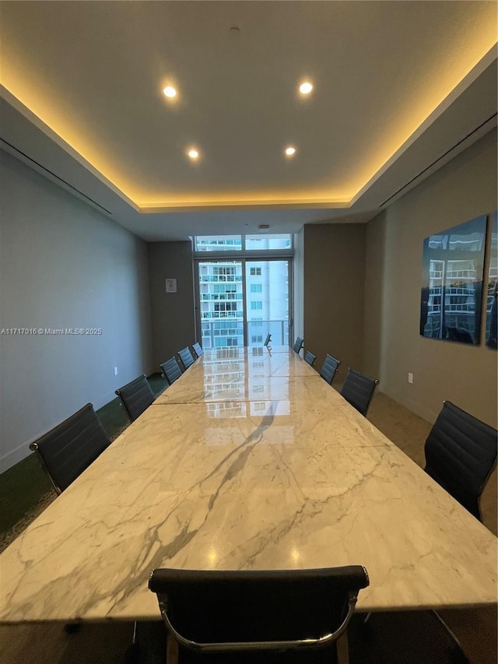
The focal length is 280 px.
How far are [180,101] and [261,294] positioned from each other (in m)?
4.13

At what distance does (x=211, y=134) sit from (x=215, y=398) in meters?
2.39

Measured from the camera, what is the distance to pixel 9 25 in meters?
1.57

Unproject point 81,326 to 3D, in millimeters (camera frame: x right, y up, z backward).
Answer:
(-2104, 68, -3518)

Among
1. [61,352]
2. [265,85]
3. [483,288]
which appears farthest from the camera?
[61,352]

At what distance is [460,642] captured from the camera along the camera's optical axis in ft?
3.62

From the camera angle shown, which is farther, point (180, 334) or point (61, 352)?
point (180, 334)

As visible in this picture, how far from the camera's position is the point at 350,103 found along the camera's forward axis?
2219mm

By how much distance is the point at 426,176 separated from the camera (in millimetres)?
3061

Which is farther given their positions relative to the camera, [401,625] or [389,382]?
[389,382]

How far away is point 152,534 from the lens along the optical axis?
737 mm

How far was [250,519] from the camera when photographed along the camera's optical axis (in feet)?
2.54

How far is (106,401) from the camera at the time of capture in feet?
13.3

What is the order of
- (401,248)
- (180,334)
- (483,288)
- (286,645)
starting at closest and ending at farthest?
(286,645), (483,288), (401,248), (180,334)

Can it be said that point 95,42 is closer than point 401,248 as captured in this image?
Yes

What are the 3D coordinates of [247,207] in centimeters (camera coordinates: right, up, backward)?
(-2, 175, -395)

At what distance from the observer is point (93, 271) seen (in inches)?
150

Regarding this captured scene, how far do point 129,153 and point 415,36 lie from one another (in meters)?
2.52

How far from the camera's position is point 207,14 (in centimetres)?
153

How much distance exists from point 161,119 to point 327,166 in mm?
1867

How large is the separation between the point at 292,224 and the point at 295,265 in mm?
1189

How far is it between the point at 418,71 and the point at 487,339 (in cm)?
210

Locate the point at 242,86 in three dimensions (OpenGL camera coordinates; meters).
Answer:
(-0.05, 1.78, -2.03)
